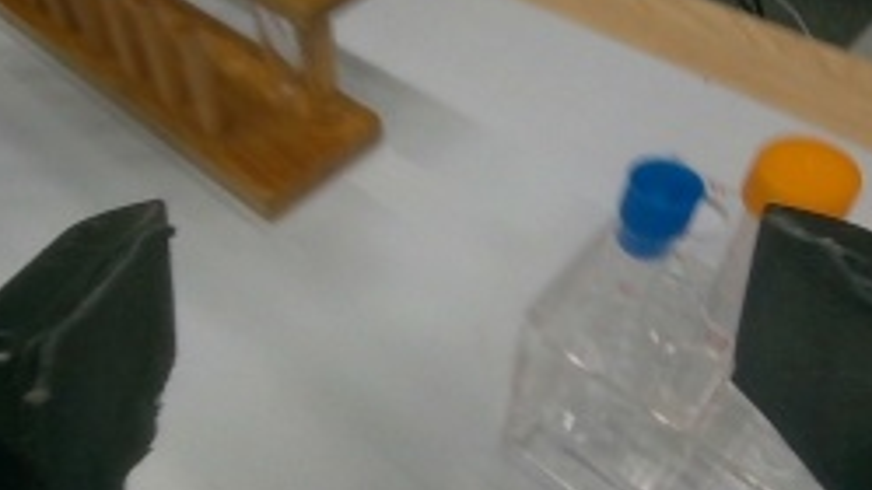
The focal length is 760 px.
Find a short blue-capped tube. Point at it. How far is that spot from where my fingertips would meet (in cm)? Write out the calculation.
Where the fingertips would meet: pixel (440, 249), depth ≈ 11.2 cm
Short blue-capped tube: pixel (663, 187), depth ≈ 16.1 cm
Forward = object depth − fingertip depth = 16.1 − 11.2 = 4.9 cm
Right of the fingertips ≈ 5.1 cm
Down from the fingertips ≈ -1.0 cm
Total distance = √(forward² + right² + down²) = √(4.9² + 5.1² + (-1.0)²) = 7.1 cm
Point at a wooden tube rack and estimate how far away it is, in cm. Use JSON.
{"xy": [243, 103], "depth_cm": 34.2}
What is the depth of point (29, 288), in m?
0.071
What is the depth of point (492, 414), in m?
0.253
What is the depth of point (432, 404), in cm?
25.6
